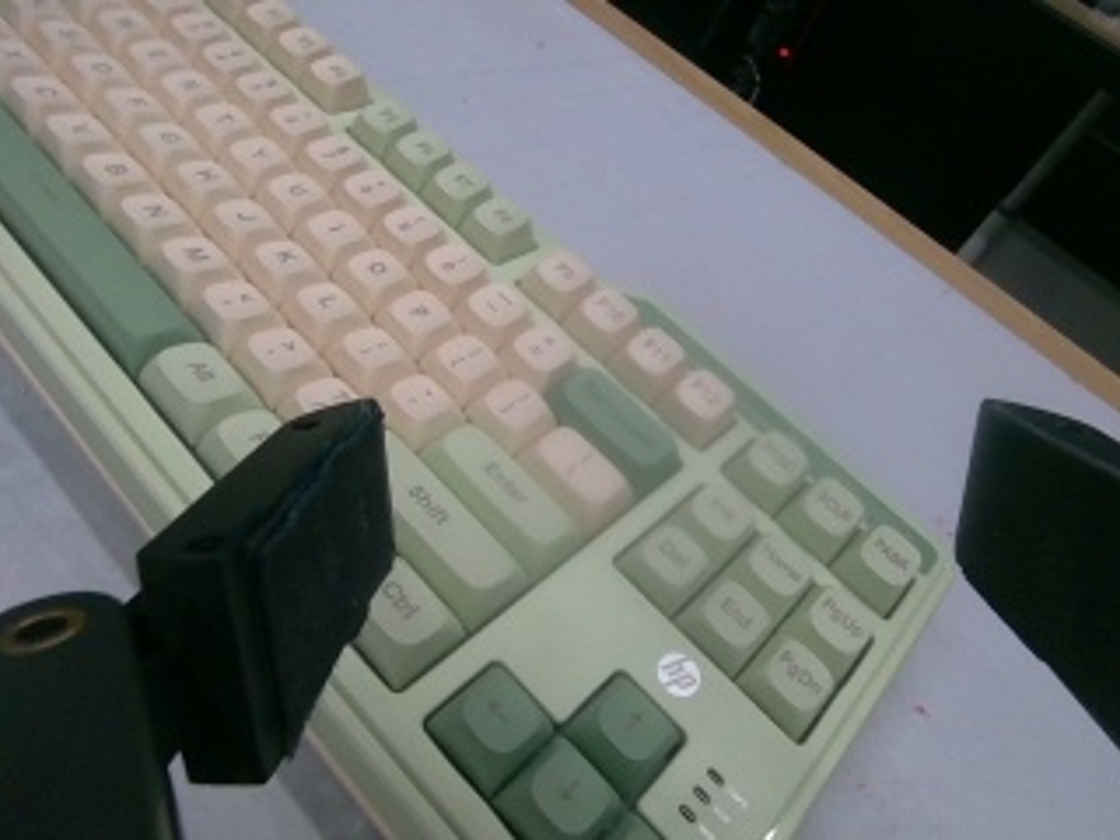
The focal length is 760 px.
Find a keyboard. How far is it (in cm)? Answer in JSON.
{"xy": [236, 257], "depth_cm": 20.0}
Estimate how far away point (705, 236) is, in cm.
35.6
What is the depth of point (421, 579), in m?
0.16
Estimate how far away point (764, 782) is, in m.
0.16
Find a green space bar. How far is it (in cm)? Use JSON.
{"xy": [103, 281], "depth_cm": 17.7}
